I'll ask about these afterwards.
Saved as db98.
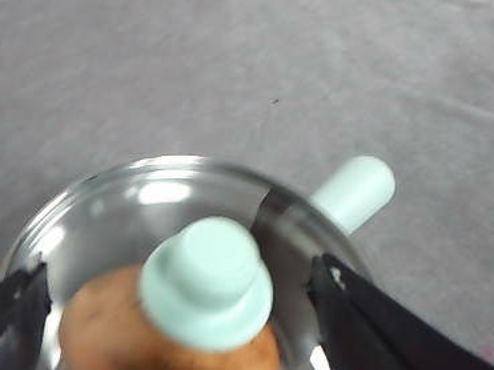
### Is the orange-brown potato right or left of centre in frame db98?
Left.

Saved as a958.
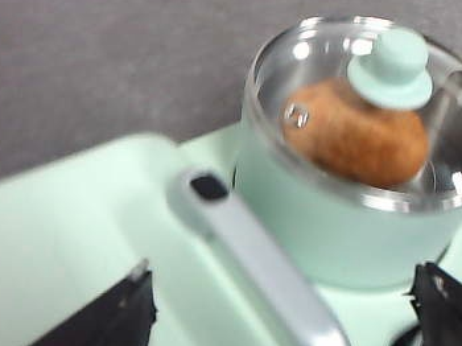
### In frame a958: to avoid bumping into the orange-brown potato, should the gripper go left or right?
Left.

